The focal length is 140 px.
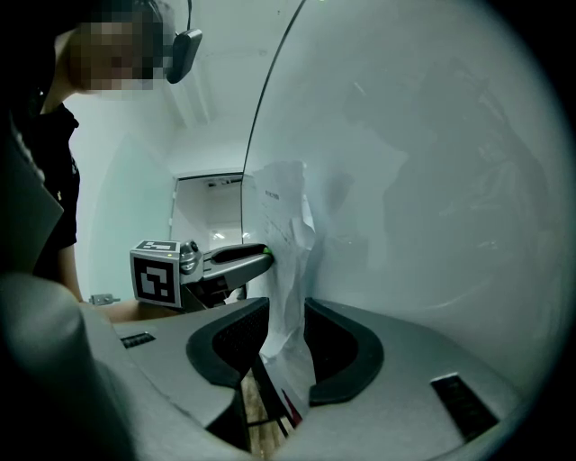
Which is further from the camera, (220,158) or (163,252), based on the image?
(220,158)

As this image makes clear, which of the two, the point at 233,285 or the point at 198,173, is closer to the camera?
the point at 233,285

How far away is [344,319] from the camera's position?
0.215 ft

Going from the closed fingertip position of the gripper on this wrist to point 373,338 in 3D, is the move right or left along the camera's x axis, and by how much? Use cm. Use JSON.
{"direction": "right", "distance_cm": 4.6}

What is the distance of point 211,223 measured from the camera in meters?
2.92

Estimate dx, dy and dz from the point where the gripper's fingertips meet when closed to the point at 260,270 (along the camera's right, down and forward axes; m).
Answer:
(-0.031, 0.004, 0.077)

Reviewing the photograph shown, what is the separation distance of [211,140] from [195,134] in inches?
13.07

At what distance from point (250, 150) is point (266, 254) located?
411 millimetres

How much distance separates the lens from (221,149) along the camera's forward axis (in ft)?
4.88

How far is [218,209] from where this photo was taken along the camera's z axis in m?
2.99

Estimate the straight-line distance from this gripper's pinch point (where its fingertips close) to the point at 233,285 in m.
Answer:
0.09

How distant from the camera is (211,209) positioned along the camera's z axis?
2.96m

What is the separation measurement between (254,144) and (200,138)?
185.6 cm

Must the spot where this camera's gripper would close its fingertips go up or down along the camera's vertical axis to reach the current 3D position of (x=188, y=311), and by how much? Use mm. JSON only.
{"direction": "down", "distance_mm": 47}

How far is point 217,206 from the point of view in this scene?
3.00m

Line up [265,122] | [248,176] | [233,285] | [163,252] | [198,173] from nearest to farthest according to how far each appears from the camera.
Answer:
1. [163,252]
2. [233,285]
3. [265,122]
4. [248,176]
5. [198,173]

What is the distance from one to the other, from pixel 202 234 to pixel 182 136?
1809 millimetres

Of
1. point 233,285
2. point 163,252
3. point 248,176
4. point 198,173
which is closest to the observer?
point 163,252

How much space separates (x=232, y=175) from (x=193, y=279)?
1616 mm

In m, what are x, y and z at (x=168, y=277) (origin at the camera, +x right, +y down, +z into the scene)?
(-0.129, 0.052, 0.115)

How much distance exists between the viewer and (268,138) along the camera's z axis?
0.771ft

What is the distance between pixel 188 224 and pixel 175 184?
3.038 feet

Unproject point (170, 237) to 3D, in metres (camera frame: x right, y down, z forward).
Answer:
(-1.258, 0.082, 1.190)

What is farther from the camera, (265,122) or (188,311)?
(265,122)

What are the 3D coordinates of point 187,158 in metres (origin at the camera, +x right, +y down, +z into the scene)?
(-1.275, -0.898, 1.383)

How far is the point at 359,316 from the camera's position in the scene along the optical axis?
66 mm

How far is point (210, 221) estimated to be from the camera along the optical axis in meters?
2.92
